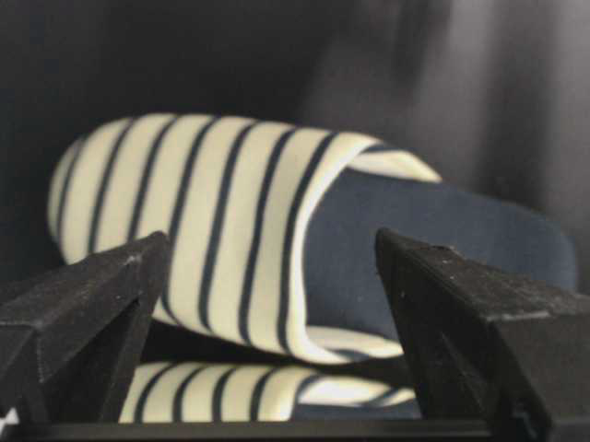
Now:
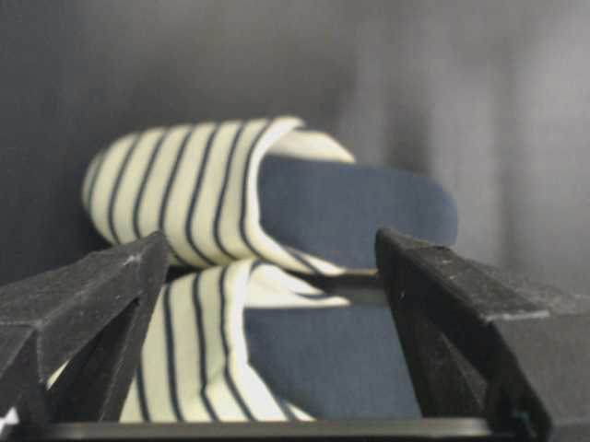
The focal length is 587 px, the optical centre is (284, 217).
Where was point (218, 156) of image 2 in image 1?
[238, 199]
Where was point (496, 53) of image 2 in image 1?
out of view
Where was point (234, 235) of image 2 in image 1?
[264, 322]
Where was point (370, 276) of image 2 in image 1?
hidden
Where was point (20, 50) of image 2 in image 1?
out of view
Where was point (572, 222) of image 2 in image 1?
out of view
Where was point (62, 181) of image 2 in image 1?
[26, 185]
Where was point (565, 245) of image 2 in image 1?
out of view
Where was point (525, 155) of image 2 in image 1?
out of view
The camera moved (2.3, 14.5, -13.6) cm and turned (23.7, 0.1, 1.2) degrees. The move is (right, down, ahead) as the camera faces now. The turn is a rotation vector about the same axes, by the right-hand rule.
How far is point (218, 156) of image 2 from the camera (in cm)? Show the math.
Same point in image 1: (238, 199)
Lens distortion: small
Without the rotation = (238, 199) rotated by (-23.7, -0.1, -1.2) degrees = (236, 455)
Disparity in y = 455 - 156 = 299 px
Pixels from centre = 455 - 217 = 238 px
Depth = (focal length · move down - pixels from centre · move ahead) / disparity = (587 · 14.5 - 238 · (-13.6)) / 299 = (8511.5 - (-3236.8)) / 299 = 11748.3 / 299 = 39.3 cm
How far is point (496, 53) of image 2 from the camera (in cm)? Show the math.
Same point in image 1: out of view, so can't triangulate
Estimated depth ≈ 45.0 cm
